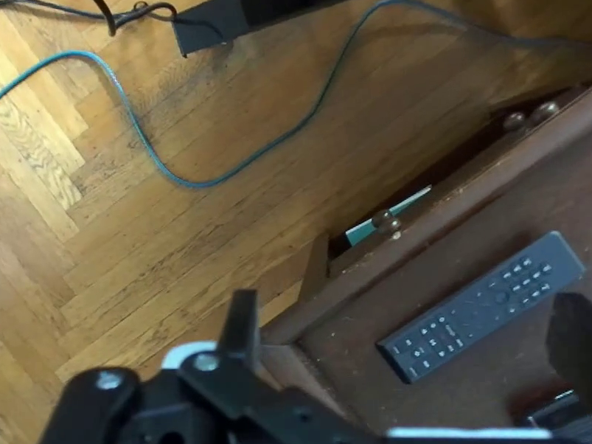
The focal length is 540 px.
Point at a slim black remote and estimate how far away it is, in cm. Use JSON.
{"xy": [481, 307], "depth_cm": 45.4}
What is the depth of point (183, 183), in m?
1.141
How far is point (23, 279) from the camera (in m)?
1.203
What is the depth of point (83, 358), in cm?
122.7
